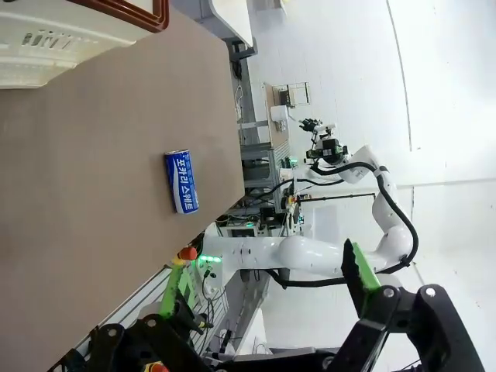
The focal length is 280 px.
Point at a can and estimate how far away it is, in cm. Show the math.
Location: (182, 182)
Opposite edges: (176, 151), (186, 214)
Apparent size = √((186 - 176)² + (214 - 151)²) = 64 px
Actual size ≈ 13.4 cm
Depth = focal length · actual size / apparent size = 280 · 13.4 / 64 = 58.6 cm
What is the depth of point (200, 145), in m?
0.742
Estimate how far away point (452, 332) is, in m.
0.067
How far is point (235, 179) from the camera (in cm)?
100.3
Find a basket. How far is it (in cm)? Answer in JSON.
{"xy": [63, 35], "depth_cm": 16.4}
